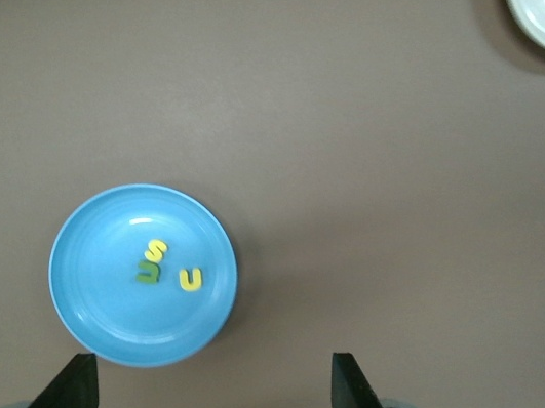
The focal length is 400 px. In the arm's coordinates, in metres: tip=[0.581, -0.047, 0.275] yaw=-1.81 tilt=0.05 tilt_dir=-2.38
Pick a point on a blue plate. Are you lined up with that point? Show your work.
Blue plate: pixel (106, 268)
Spot straight below the gripper: (220, 239)
Offset right in the picture ≈ -0.127 m
Offset up in the picture ≈ -0.030 m
Picture right, in the arm's axes = (cos(yaw), sin(yaw)) = (cos(-1.81), sin(-1.81)) = (-0.237, -0.972)
Picture up, in the arm's axes = (-sin(yaw), cos(yaw)) = (0.972, -0.237)
Move = offset right · picture right + offset up · picture up = -0.127 · (-0.237, -0.972) + (-0.030) · (0.972, -0.237) = (0.001, 0.131) m
Goal = tip + move = (0.581, -0.047) + (0.001, 0.131) = (0.582, 0.084) m
Distance to move = √(0.001² + 0.131²) = 0.131 m
Lined up (within 0.02 m)? 0.131 ≥ 0.02, so no
